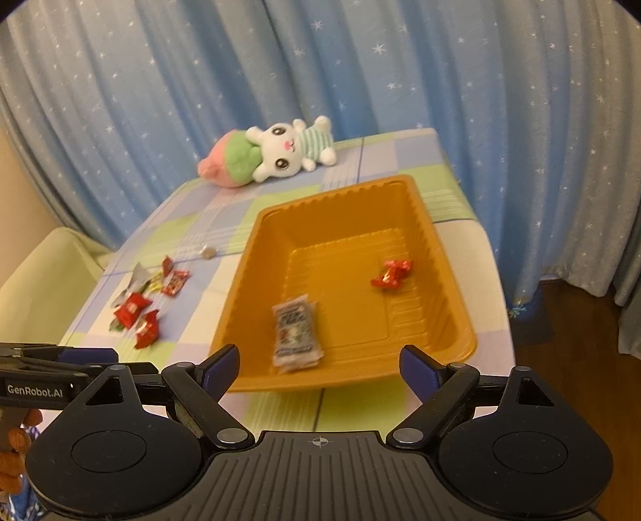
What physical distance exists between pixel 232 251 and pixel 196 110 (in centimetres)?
60.1

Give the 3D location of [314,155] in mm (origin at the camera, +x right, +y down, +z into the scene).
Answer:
(-10, -260, 604)

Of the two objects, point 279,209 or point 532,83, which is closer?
point 279,209

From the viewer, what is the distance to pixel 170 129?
32.37 inches

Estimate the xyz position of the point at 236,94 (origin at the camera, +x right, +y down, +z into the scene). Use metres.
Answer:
(-0.255, -0.561, 0.775)

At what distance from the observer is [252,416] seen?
0.26 meters

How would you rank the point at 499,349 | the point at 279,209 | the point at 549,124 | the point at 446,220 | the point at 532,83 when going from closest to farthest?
the point at 499,349
the point at 446,220
the point at 279,209
the point at 532,83
the point at 549,124

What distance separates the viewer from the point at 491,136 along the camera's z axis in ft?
2.27

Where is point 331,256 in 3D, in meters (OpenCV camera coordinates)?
(0.016, -0.028, 0.395)

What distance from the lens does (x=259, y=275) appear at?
34.7 cm

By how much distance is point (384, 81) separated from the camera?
622 mm

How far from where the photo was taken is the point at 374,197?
37.9 centimetres

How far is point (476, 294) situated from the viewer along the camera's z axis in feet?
0.92

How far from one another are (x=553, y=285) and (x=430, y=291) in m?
1.17

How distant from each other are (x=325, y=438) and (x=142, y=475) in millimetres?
38

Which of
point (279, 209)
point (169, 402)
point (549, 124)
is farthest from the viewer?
point (549, 124)

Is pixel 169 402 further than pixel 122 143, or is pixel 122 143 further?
pixel 122 143

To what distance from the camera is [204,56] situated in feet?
2.14

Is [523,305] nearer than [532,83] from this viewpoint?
No

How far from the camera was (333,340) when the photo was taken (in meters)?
0.30

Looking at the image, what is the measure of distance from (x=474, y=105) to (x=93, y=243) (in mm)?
1731

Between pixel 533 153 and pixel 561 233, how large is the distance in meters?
0.44

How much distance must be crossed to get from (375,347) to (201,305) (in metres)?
0.26
